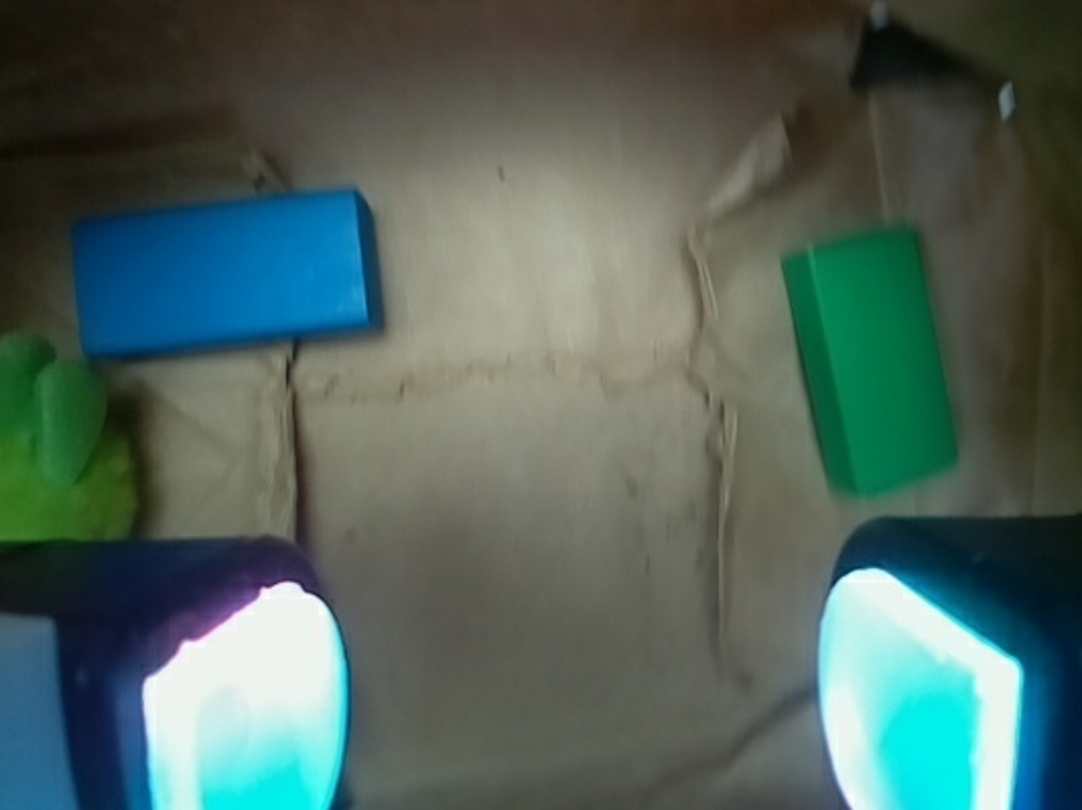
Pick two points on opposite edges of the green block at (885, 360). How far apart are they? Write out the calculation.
Real span ~ 3.7 cm
Endpoints: (805, 375), (941, 350)
Span in the image = sqrt((941 - 805)**2 + (375 - 350)**2) = 138 px
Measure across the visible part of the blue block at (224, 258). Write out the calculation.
Real span ~ 3.2 cm
Endpoints: (218, 203), (234, 347)
Span in the image = sqrt((234 - 218)**2 + (347 - 203)**2) = 145 px
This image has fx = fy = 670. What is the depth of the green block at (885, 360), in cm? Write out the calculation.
Depth = focal length * real span / span in the image = 670 * 3.7 / 138 = 18.0 cm
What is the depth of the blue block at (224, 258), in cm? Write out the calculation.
Depth = focal length * real span / span in the image = 670 * 3.2 / 145 = 14.8 cm
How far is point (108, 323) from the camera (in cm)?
14.2
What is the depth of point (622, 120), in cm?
17.5
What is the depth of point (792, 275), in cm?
17.5
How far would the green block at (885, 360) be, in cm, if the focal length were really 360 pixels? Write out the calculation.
Depth = focal length * real span / span in the image = 360 * 3.7 / 138 = 9.7 cm
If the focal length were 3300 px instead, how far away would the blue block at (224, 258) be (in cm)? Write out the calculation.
Depth = focal length * real span / span in the image = 3300 * 3.2 / 145 = 72.8 cm
